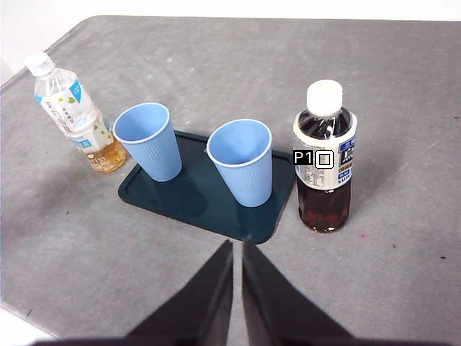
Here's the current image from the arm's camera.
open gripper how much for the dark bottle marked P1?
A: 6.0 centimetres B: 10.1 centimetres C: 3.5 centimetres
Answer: A
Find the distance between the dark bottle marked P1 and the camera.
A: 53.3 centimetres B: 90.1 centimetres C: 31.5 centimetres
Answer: C
